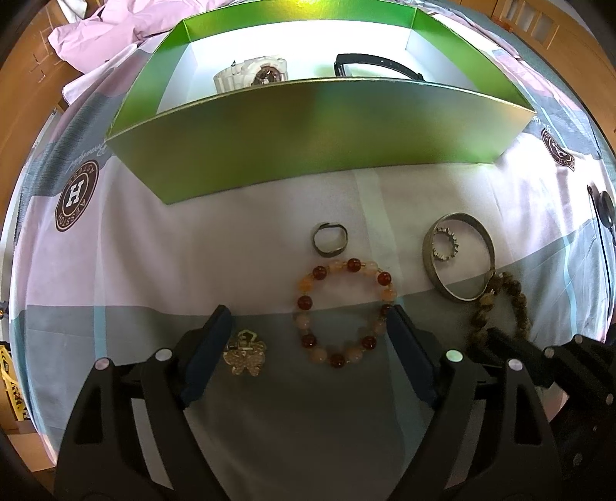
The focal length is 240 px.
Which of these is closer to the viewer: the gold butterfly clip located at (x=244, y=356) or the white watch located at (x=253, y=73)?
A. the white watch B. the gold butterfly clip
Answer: B
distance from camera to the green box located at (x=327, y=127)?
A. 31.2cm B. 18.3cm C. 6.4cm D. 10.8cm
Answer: D
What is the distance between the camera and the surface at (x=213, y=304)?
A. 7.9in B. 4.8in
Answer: B
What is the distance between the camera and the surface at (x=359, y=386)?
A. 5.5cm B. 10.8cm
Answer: B
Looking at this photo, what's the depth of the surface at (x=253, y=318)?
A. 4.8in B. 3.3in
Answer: A
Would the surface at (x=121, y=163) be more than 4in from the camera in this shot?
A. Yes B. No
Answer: A
